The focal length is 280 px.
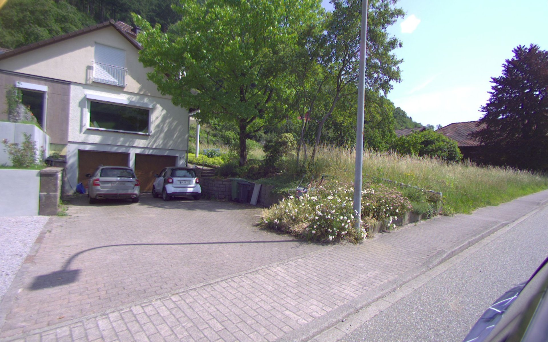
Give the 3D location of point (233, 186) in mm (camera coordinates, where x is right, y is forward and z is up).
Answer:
(-1669, 13002, -826)

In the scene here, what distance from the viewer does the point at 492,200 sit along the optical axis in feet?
38.0

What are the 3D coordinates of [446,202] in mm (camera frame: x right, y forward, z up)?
(5613, 9044, -1061)

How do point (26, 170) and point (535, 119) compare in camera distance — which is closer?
point (26, 170)

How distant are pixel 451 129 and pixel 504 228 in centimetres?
4805

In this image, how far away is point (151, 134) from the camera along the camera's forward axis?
53.2 feet

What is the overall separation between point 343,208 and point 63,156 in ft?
46.9

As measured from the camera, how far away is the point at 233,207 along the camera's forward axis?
35.2 ft

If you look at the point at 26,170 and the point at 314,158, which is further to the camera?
the point at 314,158

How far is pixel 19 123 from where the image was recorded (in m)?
8.87

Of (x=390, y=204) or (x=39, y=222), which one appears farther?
(x=39, y=222)

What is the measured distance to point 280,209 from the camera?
6755 millimetres

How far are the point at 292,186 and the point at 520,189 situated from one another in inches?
513

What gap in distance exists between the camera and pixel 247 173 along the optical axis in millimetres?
14502

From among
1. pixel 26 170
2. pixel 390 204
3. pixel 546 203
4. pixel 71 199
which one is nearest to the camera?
pixel 390 204

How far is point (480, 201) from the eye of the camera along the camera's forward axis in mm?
11051

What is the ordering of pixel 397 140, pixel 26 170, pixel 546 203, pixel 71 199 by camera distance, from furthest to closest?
1. pixel 397 140
2. pixel 546 203
3. pixel 71 199
4. pixel 26 170

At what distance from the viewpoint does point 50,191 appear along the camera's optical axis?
26.1 ft

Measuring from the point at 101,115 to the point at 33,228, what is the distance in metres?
18.3

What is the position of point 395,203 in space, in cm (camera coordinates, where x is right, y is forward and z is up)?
(286, 649, -79)

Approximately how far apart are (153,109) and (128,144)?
7.83 feet

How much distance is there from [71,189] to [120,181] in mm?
5552

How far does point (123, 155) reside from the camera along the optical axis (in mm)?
15725
